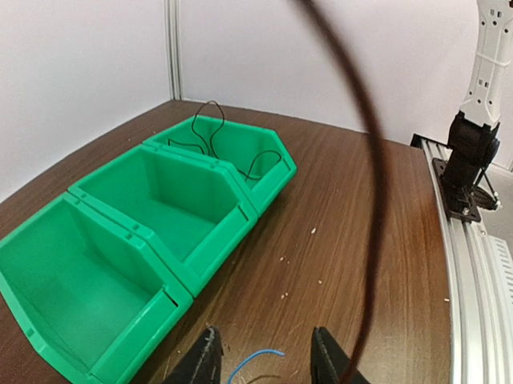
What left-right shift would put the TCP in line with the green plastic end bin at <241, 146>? The lateral shift required before the jaws line up with the green plastic end bin at <241, 146> is 3.7 centimeters to the left.
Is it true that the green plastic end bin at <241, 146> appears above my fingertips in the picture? Yep.
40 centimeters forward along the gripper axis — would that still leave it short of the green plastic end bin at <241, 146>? Nope
